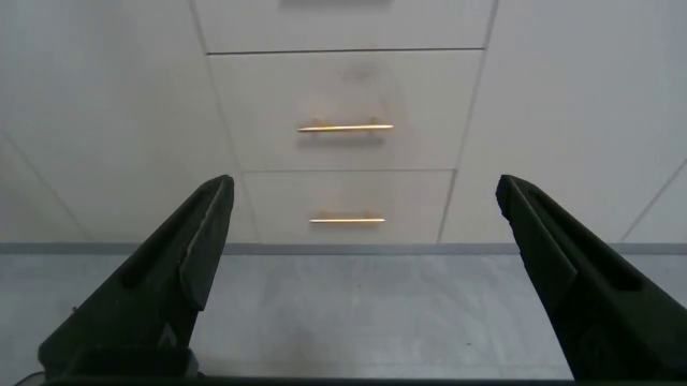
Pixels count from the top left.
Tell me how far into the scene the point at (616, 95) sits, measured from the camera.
approx. 59.1 centimeters

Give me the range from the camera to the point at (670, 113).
approx. 61.3 centimeters

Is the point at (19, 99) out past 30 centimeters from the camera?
yes

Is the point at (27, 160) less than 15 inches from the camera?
no

